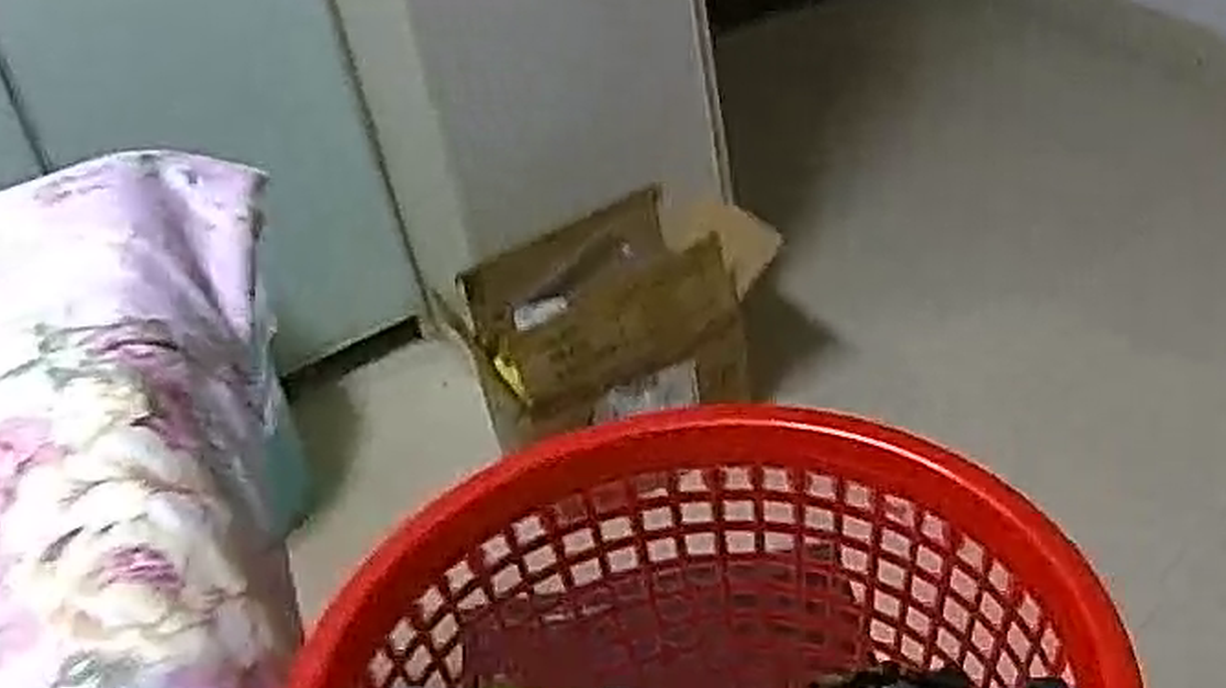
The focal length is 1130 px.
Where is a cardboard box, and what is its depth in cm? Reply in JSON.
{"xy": [617, 314], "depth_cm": 111.6}
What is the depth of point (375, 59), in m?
1.18
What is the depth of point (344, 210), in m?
1.39
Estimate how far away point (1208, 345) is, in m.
1.23
